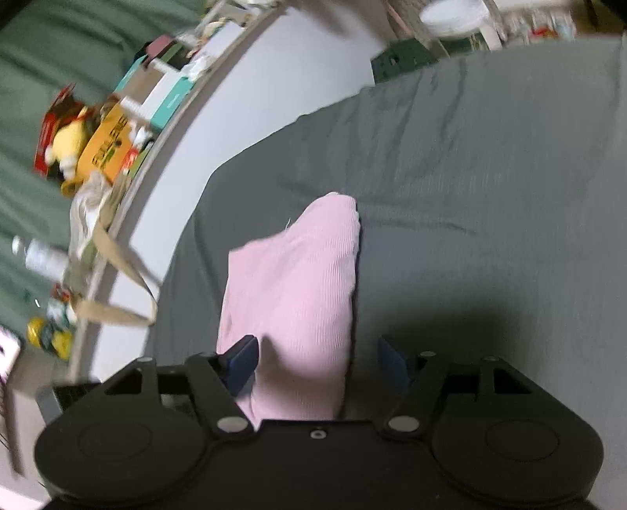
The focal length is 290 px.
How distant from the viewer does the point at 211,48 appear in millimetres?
588

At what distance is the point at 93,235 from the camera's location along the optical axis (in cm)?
46.8

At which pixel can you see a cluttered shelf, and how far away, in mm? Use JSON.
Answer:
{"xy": [117, 129], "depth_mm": 669}

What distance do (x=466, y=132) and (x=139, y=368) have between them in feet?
0.719

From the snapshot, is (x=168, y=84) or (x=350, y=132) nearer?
(x=350, y=132)

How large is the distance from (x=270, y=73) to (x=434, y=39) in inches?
22.70

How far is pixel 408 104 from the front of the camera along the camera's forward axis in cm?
21.3

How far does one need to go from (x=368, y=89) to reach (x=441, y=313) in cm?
25.2

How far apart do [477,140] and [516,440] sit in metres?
0.177

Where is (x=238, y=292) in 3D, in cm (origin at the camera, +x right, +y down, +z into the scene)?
(-6.0, 1.4, 20.8)

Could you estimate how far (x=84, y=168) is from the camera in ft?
2.119

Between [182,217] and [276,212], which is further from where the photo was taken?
[182,217]

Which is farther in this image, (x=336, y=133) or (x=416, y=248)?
(x=336, y=133)

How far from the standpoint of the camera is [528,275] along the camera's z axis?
0.113 meters

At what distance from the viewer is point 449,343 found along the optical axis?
0.131 m

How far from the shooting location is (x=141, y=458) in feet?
0.135

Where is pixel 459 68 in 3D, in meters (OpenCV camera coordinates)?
(0.120, -0.174, 0.182)

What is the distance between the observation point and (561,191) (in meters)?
0.108
